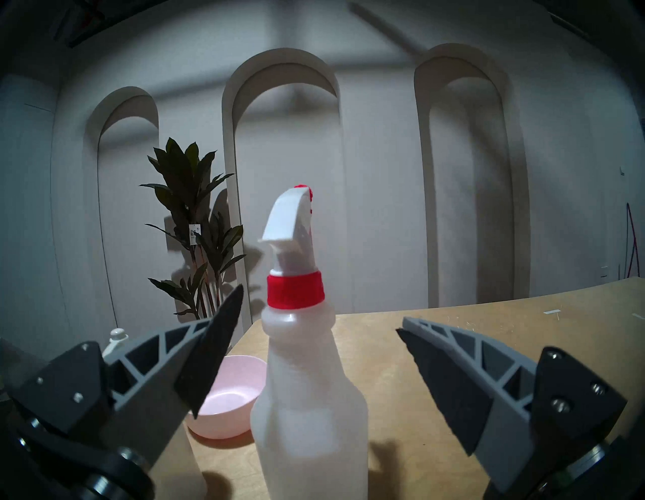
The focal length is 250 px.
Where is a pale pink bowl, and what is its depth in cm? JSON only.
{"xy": [225, 414], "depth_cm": 22.2}
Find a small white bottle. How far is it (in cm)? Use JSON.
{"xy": [308, 414], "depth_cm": 11.8}
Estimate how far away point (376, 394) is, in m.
0.303
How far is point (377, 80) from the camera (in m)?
1.497
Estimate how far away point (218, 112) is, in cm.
155.1
